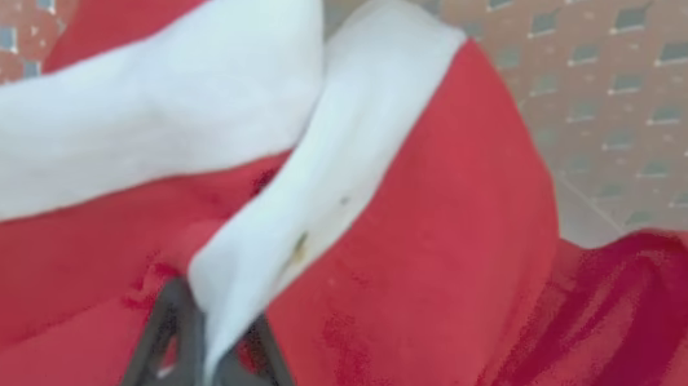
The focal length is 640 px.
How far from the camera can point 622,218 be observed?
188 mm

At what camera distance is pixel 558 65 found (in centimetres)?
16.8

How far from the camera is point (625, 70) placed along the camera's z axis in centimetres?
16.1

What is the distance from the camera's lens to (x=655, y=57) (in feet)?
0.513
